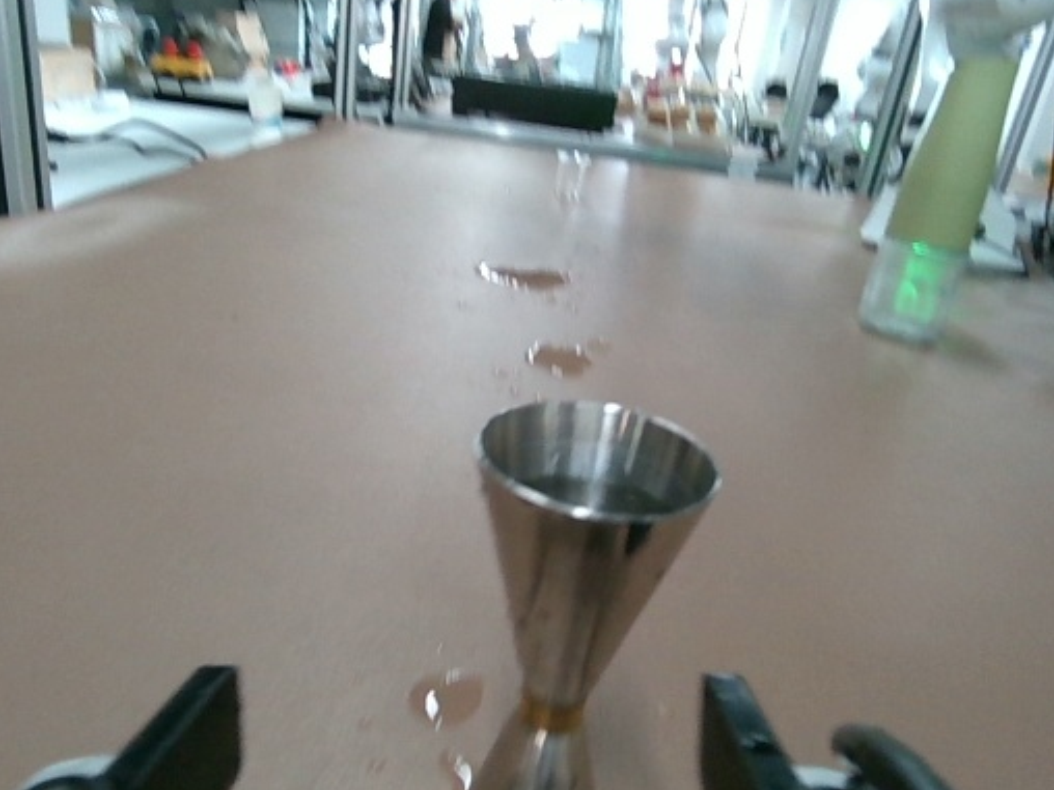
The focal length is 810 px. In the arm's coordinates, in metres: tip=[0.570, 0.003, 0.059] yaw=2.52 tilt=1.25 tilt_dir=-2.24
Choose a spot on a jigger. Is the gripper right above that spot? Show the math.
Jigger: pixel (594, 567)
Spot straight below the gripper: below the picture
Error right in the picture ≈ 0.020 m
Error up in the picture ≈ 0.000 m
Picture right, in the arm's axes = (cos(yaw), sin(yaw)) = (cos(2.52), sin(2.52)) = (-0.813, 0.582)
Picture up, in the arm's axes = (-sin(yaw), cos(yaw)) = (-0.582, -0.813)
Move = error right · picture right + error up · picture up = 0.020 · (-0.813, 0.582) + 0.000 · (-0.582, -0.813) = (-0.016, 0.012) m
Goal = tip + move = (0.570, 0.003) + (-0.016, 0.012) = (0.554, 0.015) m
Length of the move = √((-0.016)² + 0.012²) = 0.02000 m
Lined up (within 0.02 m)? 0.02000 ≥ 0.02, so no
